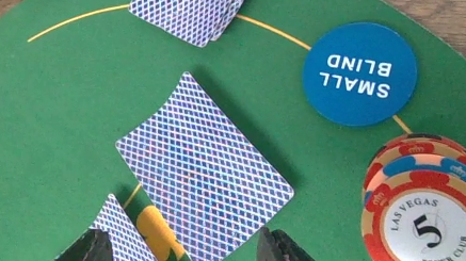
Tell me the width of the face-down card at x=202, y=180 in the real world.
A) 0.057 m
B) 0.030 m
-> A
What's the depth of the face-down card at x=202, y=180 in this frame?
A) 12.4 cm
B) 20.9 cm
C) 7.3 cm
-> B
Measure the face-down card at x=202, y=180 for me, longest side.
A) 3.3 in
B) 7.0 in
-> A
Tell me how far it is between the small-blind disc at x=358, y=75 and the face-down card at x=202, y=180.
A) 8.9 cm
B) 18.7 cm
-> A
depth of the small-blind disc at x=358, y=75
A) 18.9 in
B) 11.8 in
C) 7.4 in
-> C
